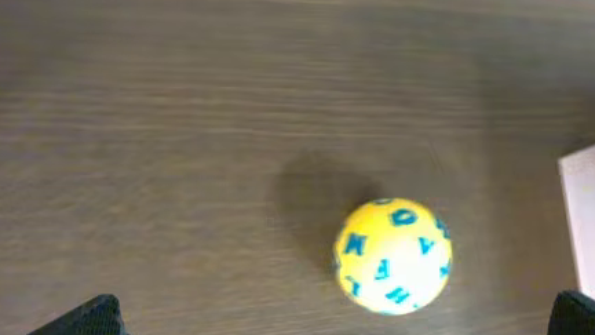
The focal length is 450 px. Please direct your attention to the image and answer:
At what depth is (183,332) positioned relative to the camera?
0.27 m

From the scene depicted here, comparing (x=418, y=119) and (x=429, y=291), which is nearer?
(x=429, y=291)

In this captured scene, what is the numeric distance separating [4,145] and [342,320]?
227mm

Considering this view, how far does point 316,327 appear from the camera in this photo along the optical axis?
27.5cm

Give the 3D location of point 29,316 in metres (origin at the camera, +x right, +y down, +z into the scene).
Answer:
(-0.145, 0.081, 0.258)

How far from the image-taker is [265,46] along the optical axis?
0.32 metres

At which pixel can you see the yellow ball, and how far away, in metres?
(394, 257), 0.227 metres

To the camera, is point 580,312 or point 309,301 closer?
point 580,312

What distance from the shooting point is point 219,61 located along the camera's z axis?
0.31 meters

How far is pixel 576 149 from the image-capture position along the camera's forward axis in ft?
1.09

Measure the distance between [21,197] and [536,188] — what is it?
1.116ft

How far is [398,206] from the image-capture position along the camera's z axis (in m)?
0.24

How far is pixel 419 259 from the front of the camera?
0.746 feet

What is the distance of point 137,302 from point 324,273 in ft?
0.36

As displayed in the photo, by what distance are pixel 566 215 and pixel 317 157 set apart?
193 mm

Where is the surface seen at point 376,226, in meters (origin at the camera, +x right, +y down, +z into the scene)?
(0.043, 0.032, 0.237)

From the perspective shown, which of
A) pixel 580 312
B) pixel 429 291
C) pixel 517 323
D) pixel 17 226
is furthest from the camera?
pixel 517 323

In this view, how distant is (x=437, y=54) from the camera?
13.21 inches
